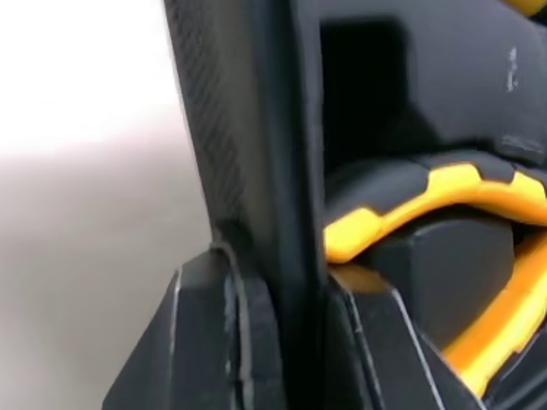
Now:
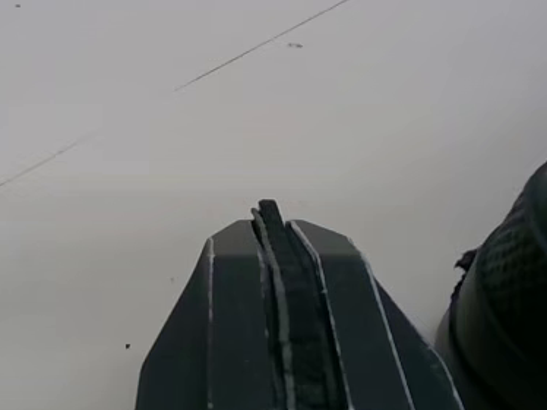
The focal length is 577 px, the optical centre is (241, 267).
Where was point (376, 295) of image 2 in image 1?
on the gripper
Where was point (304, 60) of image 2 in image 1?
hidden
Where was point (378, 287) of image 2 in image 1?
on the gripper
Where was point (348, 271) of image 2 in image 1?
on the gripper
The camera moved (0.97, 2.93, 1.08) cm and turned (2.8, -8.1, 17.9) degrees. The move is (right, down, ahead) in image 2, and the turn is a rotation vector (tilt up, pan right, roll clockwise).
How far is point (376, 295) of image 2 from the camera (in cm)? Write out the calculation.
Match in image 1: it moves with the camera, so can't triangulate
Depth by eye ≈ 6.8 cm
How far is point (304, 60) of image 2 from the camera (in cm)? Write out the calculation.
Match in image 1: hidden, so can't triangulate
Depth by eye ≈ 16.6 cm
